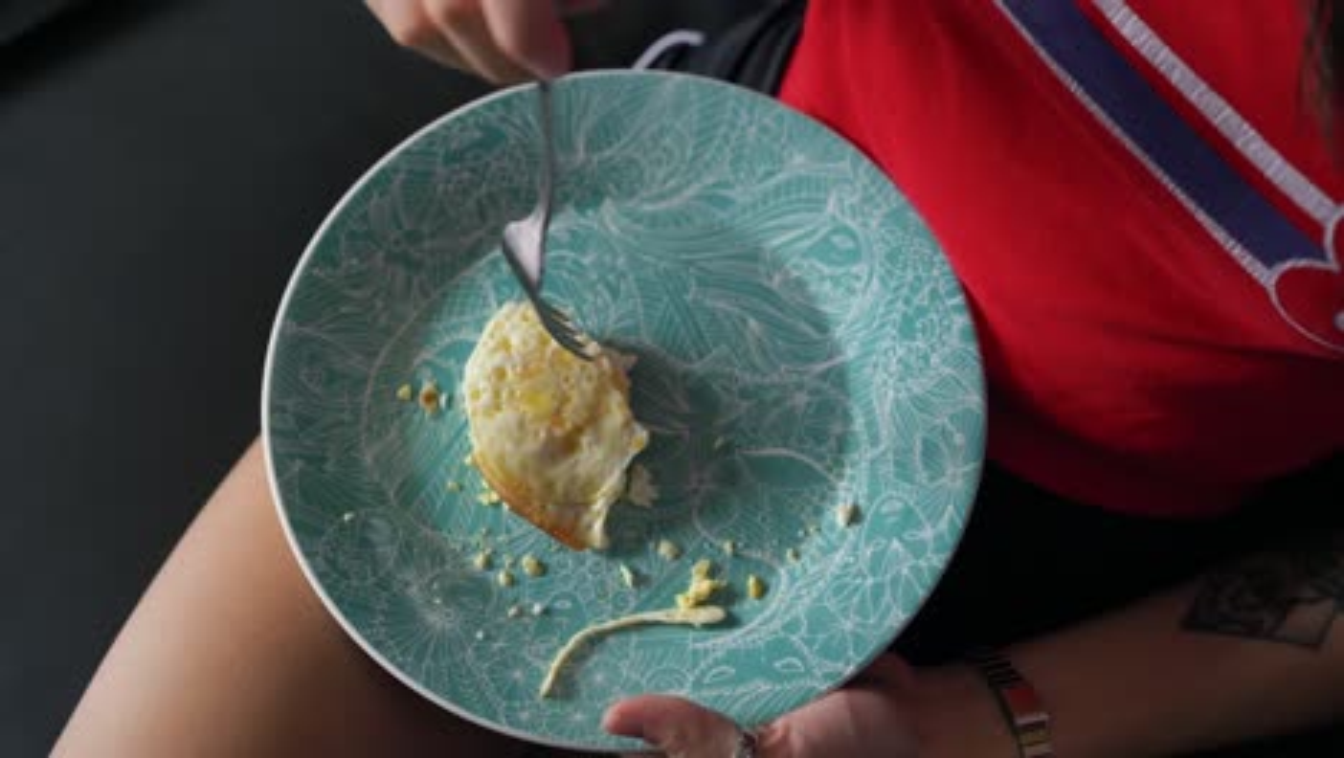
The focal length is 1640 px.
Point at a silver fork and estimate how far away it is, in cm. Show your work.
Pixel: (535, 242)
Endpoints: (538, 81), (561, 345)
Span in pixels = sqrt((561 - 538)^2 + (345 - 81)^2) = 265 px
Physical span: about 10.0 cm
Distance = focal length * physical span / span in pixels = 1640 * 10.0 / 265 = 61.9 cm
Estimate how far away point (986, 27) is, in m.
0.581
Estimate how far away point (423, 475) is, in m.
0.617
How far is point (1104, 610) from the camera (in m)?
0.678
